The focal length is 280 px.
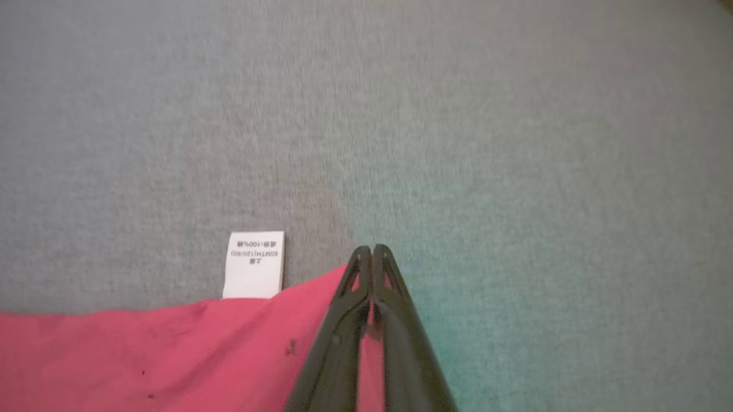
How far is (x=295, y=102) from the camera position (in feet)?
0.502

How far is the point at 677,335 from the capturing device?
0.474 feet

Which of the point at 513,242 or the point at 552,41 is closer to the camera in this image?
the point at 513,242

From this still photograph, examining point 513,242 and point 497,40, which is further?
point 497,40

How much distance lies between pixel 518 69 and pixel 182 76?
19.2 centimetres

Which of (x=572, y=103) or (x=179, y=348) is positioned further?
(x=572, y=103)

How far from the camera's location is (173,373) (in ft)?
0.389

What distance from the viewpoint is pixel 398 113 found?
0.504 ft

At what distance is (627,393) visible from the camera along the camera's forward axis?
14.0cm

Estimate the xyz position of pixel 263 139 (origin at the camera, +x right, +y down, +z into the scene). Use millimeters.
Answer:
(-54, -47, 149)

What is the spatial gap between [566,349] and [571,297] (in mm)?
26

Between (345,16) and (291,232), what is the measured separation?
0.438ft

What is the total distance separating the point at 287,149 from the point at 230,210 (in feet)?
0.140

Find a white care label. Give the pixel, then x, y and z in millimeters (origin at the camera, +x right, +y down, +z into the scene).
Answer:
(253, 265), at (-54, 17, 136)

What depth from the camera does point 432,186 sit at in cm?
14.8

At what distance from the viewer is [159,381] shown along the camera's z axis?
0.388ft

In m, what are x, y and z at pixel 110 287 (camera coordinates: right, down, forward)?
(-0.126, 0.029, 0.136)

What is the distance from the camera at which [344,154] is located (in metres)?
0.148
